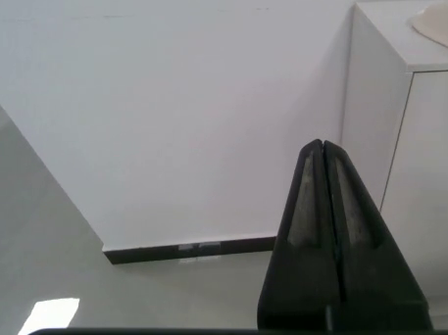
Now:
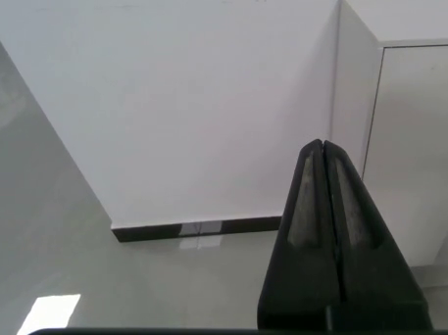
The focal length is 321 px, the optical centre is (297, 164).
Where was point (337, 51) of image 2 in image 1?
[350, 64]
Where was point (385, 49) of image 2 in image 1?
[415, 74]
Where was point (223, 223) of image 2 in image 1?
[222, 244]
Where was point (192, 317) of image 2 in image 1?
out of view
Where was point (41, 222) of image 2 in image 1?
[28, 242]
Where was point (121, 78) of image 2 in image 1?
[106, 95]
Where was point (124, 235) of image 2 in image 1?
[117, 257]
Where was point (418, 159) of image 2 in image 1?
[442, 189]
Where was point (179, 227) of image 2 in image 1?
[176, 248]
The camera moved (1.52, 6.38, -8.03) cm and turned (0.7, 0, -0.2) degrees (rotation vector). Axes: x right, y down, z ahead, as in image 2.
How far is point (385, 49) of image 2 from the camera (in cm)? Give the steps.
In image 1: (415, 74)
Lens distortion: small
Without the rotation = (415, 74) rotated by (-0.7, 0, 0.2) degrees = (415, 79)
Shift in x = 415 − 385 = 30 px
Pixels from centre = 415 − 297 = 118 px
Depth = (focal length × move right − pixels from centre × move ahead) ÷ shift = (321 × 1.52 − 118 × (-8.03)) ÷ 30 = (487.92 − (-947.54)) ÷ 30 = 1435.46 ÷ 30 = 47.8 cm
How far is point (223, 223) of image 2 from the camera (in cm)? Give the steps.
In image 1: (222, 244)
Lens distortion: small
Without the rotation = (222, 244) rotated by (-0.7, 0, 0.2) degrees = (221, 248)
Shift in y = 248 − 223 = 25 px
Pixels from centre = 248 − 164 = 84 px
Depth = (focal length × move down − pixels from centre × move ahead) ÷ shift = (321 × 6.38 − 84 × (-8.03)) ÷ 25 = (2047.98 − (-674.52)) ÷ 25 = 2722.5 ÷ 25 = 108.9 cm
